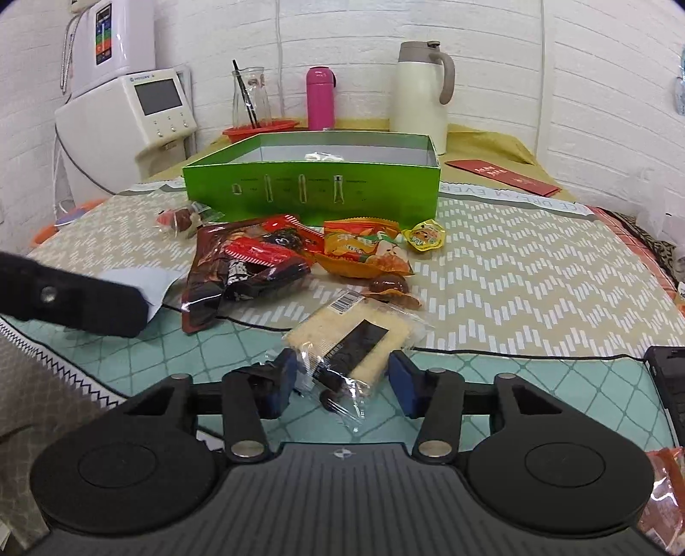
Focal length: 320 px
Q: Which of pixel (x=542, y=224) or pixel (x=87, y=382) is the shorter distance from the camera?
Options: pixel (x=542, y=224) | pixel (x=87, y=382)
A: pixel (x=87, y=382)
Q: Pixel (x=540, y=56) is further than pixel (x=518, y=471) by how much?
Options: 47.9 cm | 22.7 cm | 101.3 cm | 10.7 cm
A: 47.9 cm
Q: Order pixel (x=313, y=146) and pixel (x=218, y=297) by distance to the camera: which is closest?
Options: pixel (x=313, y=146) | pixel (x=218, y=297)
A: pixel (x=218, y=297)
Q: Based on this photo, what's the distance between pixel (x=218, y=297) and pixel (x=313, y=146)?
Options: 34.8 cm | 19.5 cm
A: 34.8 cm
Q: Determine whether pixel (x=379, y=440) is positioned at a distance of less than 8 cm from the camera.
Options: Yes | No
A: No
